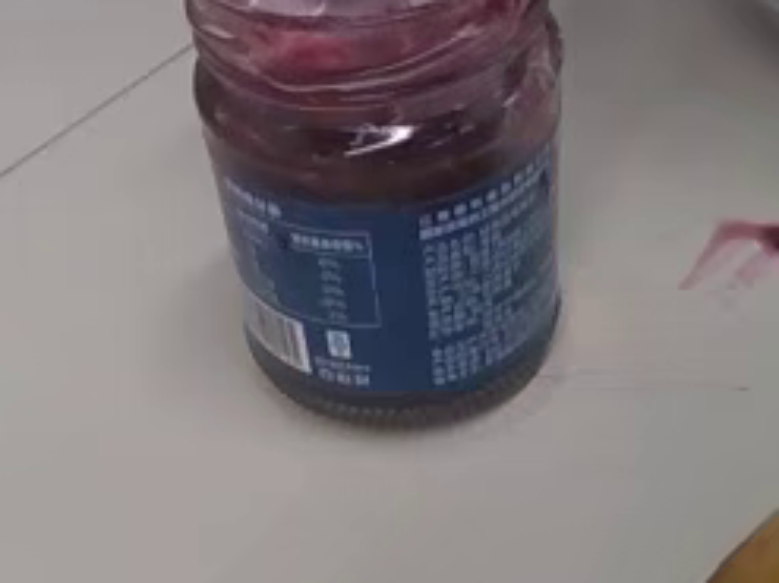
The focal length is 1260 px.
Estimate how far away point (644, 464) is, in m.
0.208
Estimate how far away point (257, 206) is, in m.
0.187
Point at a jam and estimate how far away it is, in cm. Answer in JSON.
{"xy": [380, 143], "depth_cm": 17.4}
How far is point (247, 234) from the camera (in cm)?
19.5
